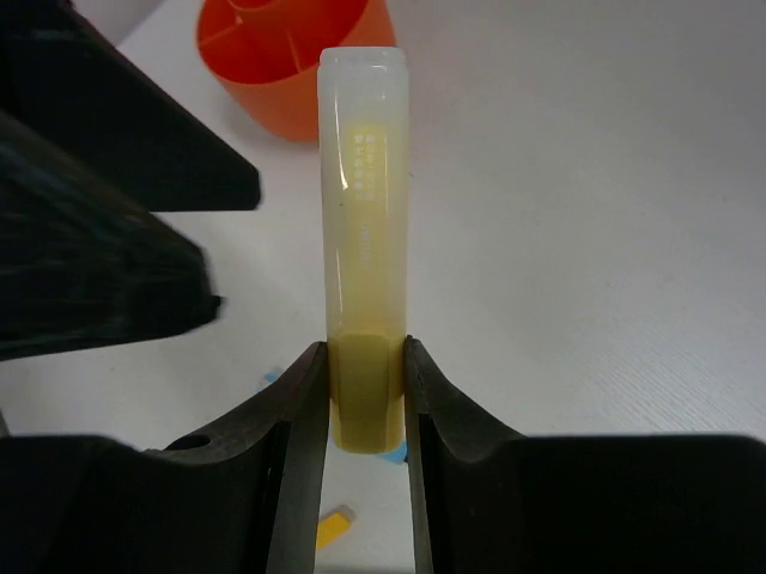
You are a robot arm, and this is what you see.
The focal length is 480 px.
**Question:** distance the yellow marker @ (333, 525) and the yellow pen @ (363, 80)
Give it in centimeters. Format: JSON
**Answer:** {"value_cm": 29.2}

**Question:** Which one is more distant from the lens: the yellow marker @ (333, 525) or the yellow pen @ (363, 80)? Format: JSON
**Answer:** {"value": "yellow marker"}

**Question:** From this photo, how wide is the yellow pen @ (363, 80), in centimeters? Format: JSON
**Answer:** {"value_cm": 2.3}

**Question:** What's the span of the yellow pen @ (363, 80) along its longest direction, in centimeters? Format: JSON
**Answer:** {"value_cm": 11.6}

